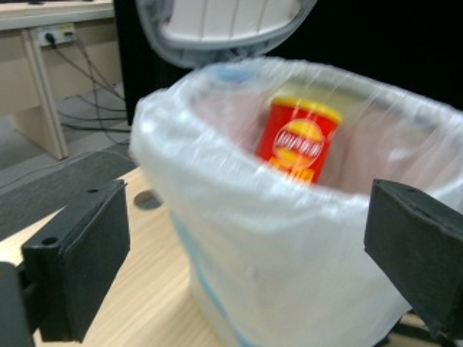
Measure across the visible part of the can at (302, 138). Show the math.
Actual size ≈ 6.2 cm
Endpoints: (266, 124), (328, 149)
Size in pixels = sqrt((328 - 266)^2 + (149 - 124)^2) = 67 px
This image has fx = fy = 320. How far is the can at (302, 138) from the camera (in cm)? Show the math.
Distance = focal length * actual size / size in pixels = 320 * 6.2 / 67 = 29.6 cm
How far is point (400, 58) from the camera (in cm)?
73.2
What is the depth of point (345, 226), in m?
0.156
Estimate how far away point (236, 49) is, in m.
0.298
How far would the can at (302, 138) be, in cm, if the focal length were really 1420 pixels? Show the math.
Distance = focal length * actual size / size in pixels = 1420 * 6.2 / 67 = 131.4 cm
